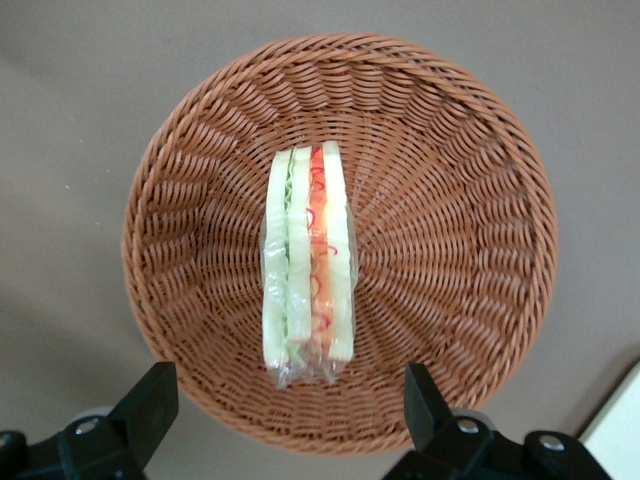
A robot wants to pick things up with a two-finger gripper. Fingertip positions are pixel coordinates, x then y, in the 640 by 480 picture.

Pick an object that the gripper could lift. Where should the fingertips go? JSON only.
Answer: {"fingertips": [[236, 294], [382, 303]]}

